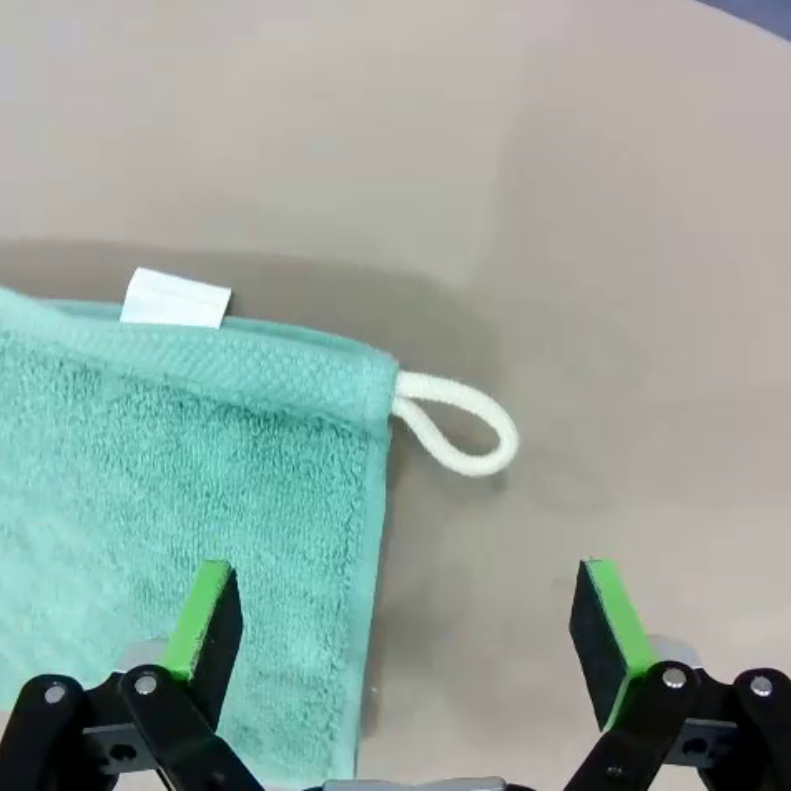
- Tell me the width of the white tag seen at column 176, row 298 in the real world.
- 0.5 in
- Depth estimate for the white tag seen at column 176, row 298, please.
- 6.4 in
